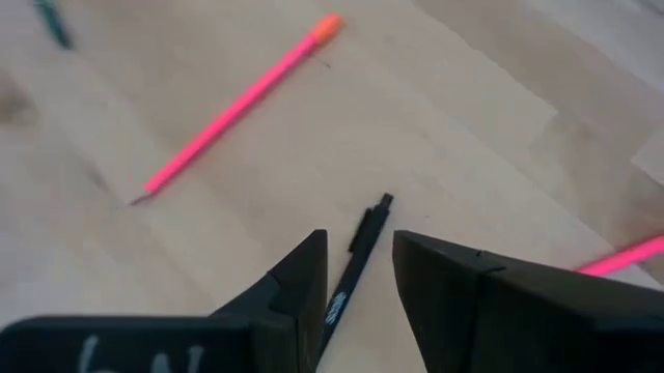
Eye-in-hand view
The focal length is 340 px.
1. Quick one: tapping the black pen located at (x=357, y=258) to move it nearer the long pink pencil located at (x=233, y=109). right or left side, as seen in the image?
Right
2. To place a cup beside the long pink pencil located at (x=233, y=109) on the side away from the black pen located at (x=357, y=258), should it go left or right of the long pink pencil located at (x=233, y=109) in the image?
Left
